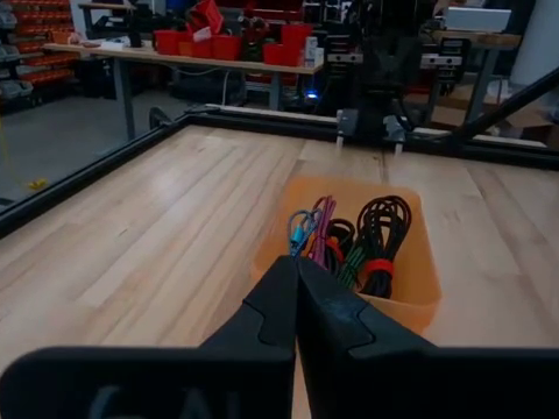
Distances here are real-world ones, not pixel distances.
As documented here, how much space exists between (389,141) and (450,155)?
0.372 ft

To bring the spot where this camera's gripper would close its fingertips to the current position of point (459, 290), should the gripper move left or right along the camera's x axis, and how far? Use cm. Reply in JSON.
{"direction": "right", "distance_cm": 16.4}

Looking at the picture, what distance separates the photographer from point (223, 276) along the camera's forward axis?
34.8 centimetres

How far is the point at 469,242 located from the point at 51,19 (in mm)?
4822

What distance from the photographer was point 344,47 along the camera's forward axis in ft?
1.747

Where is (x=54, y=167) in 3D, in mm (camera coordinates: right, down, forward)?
(-1582, -298, 2567)

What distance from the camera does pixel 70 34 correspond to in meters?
2.537

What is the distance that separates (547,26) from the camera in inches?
168.68

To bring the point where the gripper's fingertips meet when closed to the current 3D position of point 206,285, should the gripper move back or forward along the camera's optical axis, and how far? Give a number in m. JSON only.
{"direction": "forward", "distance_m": 0.226}

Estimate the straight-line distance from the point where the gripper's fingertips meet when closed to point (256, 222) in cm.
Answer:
33.3

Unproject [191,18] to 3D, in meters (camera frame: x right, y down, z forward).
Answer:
(-0.528, -1.145, 2.230)

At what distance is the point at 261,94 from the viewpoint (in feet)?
11.988

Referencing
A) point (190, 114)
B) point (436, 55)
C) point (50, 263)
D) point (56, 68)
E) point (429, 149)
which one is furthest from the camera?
point (56, 68)

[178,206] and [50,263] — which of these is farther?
[178,206]

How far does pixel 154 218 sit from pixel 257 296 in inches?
14.92

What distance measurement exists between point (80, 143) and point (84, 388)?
341.5 cm

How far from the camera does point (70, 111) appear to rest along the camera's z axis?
12.358ft

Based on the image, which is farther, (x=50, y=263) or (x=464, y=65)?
(x=464, y=65)

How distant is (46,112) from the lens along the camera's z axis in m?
3.669

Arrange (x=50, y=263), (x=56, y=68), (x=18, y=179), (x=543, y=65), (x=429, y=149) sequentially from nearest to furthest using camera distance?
(x=50, y=263), (x=429, y=149), (x=18, y=179), (x=56, y=68), (x=543, y=65)

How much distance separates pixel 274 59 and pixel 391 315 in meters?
2.086

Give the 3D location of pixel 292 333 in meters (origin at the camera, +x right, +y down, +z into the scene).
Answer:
(0.002, 0.021, 0.064)

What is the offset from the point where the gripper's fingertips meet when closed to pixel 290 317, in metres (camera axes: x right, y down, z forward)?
(-0.004, 0.000, -0.040)

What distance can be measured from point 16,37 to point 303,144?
13.817 feet

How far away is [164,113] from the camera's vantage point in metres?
0.716

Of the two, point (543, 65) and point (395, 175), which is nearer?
point (395, 175)

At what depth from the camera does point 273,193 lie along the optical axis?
0.515 metres
